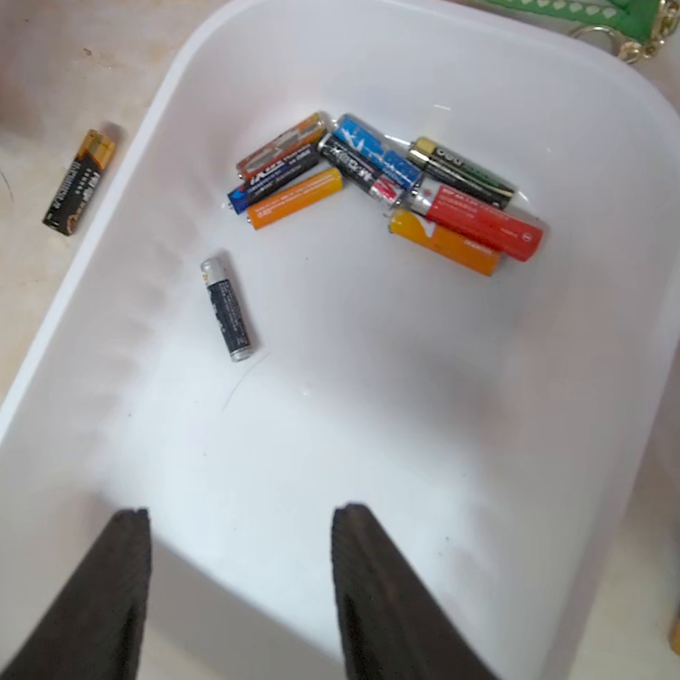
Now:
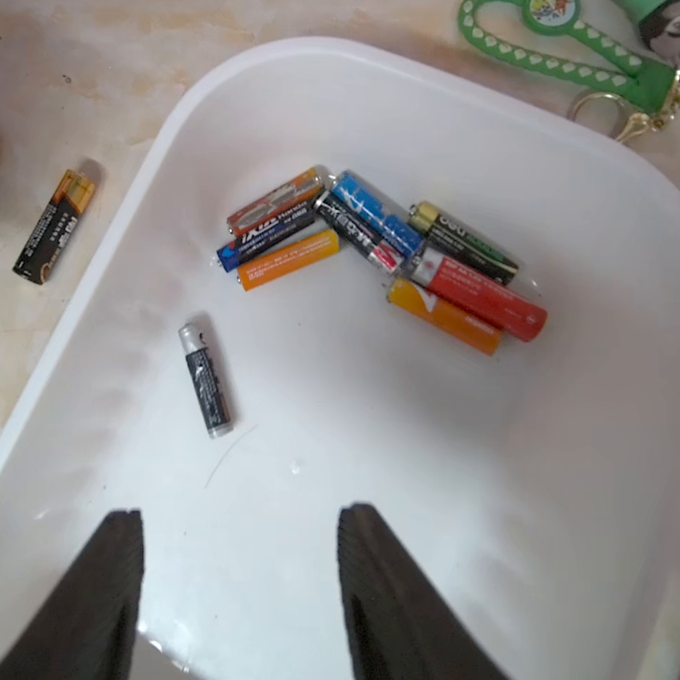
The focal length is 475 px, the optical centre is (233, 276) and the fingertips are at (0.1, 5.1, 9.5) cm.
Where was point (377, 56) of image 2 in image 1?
out of view
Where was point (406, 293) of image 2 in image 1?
[406, 222]
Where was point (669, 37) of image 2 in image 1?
out of view
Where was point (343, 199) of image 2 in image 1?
[344, 140]
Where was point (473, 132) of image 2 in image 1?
[466, 58]
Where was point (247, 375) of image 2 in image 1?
[262, 305]
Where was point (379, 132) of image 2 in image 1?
[377, 72]
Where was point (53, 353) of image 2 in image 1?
[71, 283]
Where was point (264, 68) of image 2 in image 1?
[260, 11]
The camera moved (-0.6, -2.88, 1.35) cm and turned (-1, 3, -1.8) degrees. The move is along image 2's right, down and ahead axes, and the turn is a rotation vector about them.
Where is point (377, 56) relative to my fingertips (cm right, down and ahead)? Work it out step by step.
Match in image 1: out of view, so can't triangulate
Estimated depth ~ 14.9 cm
Right of the camera ~ 4.5 cm
Down from the camera ~ -6.4 cm
Offset = (right, down, depth) - fingertips = (4.5, -6.4, 14.9) - (0.1, 5.1, 9.5) = (4.4, -11.5, 5.4) cm
Is that point where the fingertips would close? no
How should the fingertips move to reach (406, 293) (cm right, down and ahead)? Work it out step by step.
Match in image 1: (406, 222)
Lens distortion: small
With the camera's turn undone = (406, 222) rotated by (1, -3, 1.8) degrees = (380, 220)
Parallax in y = 220 - 293 = -73 px
Pixels from centre = 220 - 276 = -56 px
Depth = (focal length * move down - pixels from centre * move ahead) / parallax = (475 * (-2.88) - (-56) * 1.35) / (-73) = (-1368 - (-75.6)) / (-73) = -1292.4 / (-73) = 17.7 cm
Right of the camera = (x - centre x) * depth / focal length = (406 - 233) * 17.7 / 475 = 6.4 cm
Down from the camera = (y - centre y) * depth / focal length = (293 - 276) * 17.7 / 475 = 0.6 cm
Offset = (right, down, depth) - fingertips = (6.4, 0.6, 17.7) - (0.1, 5.1, 9.5) = (6.3, -4.5, 8.2) cm
Is that point where the fingertips would close? no
